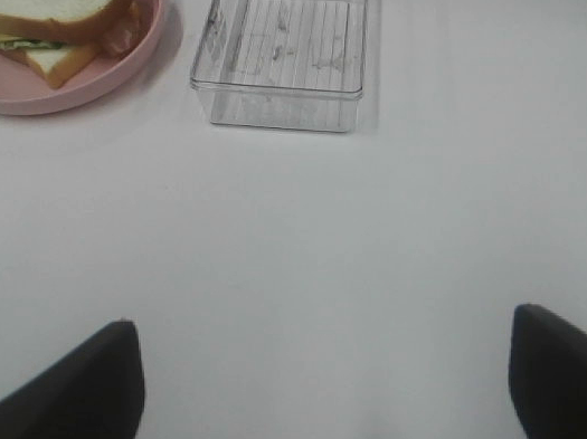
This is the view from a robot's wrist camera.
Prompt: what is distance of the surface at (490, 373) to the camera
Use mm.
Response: The distance from the camera to the surface at (490, 373) comes out to 343 mm.

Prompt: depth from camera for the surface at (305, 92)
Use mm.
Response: The image puts the surface at (305, 92) at a depth of 413 mm.

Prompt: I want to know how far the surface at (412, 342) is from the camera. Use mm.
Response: As far as I can tell, the surface at (412, 342) is 355 mm from the camera.

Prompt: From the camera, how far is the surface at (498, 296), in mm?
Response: From the lens, the surface at (498, 296) is about 370 mm away.

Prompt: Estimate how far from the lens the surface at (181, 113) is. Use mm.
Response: The depth of the surface at (181, 113) is 468 mm.

